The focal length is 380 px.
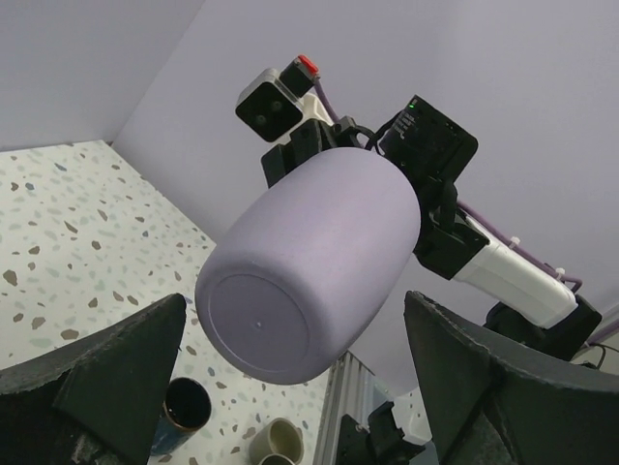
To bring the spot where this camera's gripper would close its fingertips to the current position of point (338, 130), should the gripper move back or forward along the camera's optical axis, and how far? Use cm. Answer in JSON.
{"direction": "forward", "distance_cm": 11.5}

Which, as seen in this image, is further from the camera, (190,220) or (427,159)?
(190,220)

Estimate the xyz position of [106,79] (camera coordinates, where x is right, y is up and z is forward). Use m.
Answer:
(-0.380, 0.283, 0.678)

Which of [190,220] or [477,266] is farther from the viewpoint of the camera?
[190,220]

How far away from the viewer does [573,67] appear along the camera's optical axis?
65.2 cm

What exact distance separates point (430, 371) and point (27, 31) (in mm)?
627

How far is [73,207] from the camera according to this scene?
61.9 cm

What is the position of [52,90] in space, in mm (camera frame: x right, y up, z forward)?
(-418, 230, 592)

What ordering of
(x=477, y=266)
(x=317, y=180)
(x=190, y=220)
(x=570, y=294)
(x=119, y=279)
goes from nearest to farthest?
(x=317, y=180) < (x=477, y=266) < (x=570, y=294) < (x=119, y=279) < (x=190, y=220)

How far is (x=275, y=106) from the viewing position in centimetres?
28.3

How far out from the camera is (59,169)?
0.658m

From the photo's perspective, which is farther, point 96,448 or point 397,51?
point 397,51

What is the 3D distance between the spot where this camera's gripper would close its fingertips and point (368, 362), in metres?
0.843

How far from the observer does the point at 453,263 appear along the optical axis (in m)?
0.352

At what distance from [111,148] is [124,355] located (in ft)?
2.778

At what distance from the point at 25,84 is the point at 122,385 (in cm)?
63.3

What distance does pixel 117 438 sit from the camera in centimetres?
9.5

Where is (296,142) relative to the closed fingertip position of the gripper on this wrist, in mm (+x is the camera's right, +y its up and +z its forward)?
(-5, 87, 107)

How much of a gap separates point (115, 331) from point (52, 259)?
1.738 feet

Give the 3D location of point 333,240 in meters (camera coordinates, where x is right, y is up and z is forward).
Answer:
(0.006, -0.002, 0.132)

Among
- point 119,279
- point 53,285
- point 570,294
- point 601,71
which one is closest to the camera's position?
point 570,294

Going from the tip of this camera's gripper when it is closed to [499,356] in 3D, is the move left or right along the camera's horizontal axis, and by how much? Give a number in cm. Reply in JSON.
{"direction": "right", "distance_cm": 4.9}

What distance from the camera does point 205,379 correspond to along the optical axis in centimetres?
57.2

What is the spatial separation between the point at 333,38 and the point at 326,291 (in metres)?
0.717

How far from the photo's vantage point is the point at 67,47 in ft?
1.808

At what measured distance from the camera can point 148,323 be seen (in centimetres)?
11.4

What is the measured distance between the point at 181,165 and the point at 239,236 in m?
0.788
